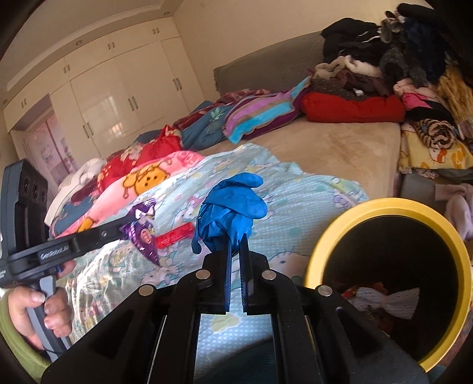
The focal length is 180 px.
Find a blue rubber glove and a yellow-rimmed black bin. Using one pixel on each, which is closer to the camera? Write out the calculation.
Blue rubber glove: pixel (230, 207), depth: about 12.0 cm
Yellow-rimmed black bin: pixel (372, 228), depth: about 22.2 cm
Comparison: 12.0 < 22.2
Closer: blue rubber glove
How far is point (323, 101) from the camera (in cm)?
66.2
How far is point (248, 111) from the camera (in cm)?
78.9
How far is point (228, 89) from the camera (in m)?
1.98
